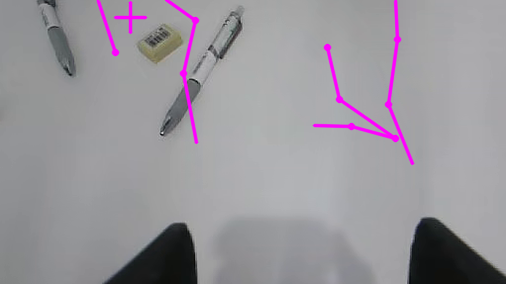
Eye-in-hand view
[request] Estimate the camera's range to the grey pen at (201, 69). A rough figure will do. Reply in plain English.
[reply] 0.40 meters or so.
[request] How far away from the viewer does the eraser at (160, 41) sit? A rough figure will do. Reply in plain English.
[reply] Maybe 0.41 meters.
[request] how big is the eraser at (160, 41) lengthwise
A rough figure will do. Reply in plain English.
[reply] 0.03 meters.
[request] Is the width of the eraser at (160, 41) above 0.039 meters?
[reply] No.
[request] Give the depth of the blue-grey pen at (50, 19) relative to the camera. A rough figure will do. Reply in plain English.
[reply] It's roughly 0.43 meters from the lens.
